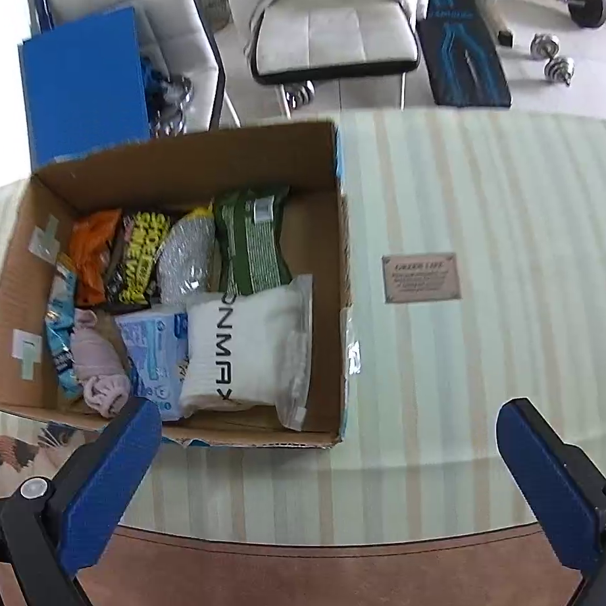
Determine the length of the small brown label plate. Give it in centimeters. Roughly is fine. Format: JSON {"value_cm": 7}
distance from camera to the light-blue snack packet located at (152, 335) in centimeters? Roughly is fine. Format: JSON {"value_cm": 32}
What's the depth of the cardboard box located at (182, 172) in this frame in centimeters? Roughly is fine. Format: JSON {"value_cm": 38}
How far does the camera sit from the small brown label plate in centimeters? Roughly is fine. Format: JSON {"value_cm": 39}
